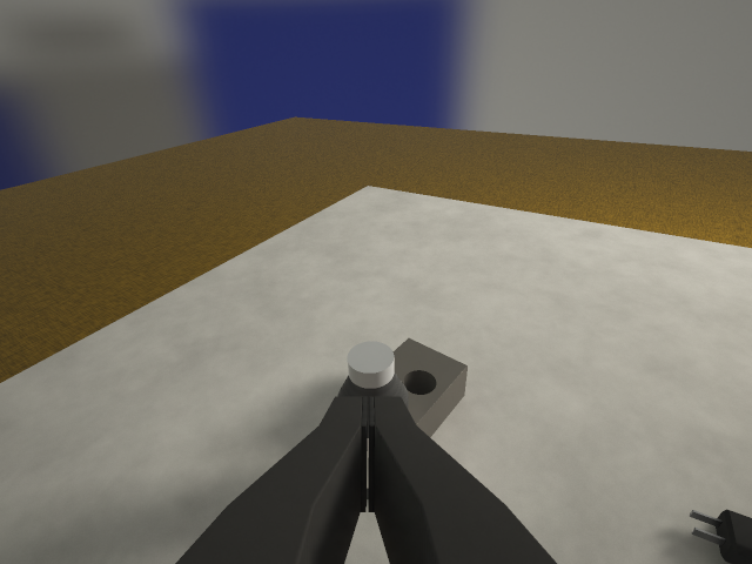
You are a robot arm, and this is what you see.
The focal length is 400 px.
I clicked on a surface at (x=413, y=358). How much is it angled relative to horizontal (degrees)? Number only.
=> 0
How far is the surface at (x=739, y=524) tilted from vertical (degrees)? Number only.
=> 90
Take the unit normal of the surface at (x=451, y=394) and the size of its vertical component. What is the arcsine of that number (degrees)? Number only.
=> 1
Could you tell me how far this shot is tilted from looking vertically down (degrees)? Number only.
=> 58
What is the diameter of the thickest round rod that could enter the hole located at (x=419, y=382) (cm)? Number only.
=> 2.9
